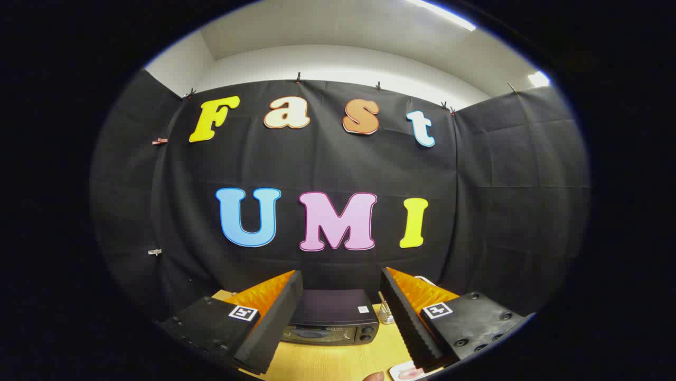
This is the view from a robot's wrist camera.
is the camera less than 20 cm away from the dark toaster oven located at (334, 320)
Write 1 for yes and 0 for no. 0
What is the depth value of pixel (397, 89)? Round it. 87 cm
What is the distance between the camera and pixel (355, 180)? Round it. 81 cm
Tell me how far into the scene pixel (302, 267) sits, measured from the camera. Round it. 76 cm
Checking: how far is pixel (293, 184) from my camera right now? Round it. 75 cm
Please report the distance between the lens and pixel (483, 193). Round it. 78 cm
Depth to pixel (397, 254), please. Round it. 85 cm
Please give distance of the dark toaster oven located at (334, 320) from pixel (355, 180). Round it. 66 cm
